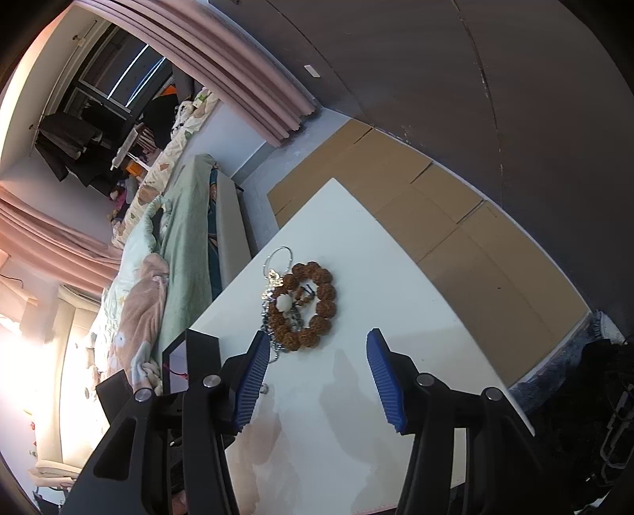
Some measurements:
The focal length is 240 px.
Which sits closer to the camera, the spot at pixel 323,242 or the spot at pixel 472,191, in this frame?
the spot at pixel 323,242
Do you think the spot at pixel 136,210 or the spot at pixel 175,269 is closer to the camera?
the spot at pixel 175,269
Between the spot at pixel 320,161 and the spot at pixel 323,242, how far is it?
~105.2 cm
